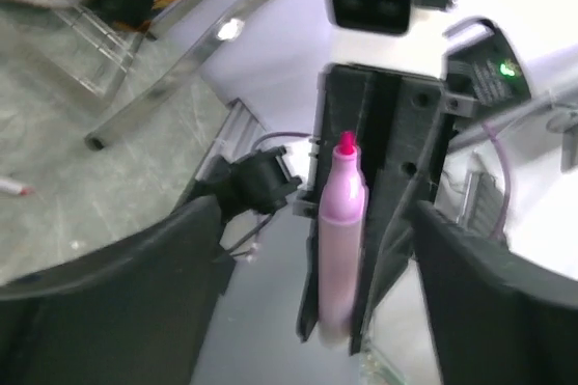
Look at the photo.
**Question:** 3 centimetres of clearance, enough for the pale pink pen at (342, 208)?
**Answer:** yep

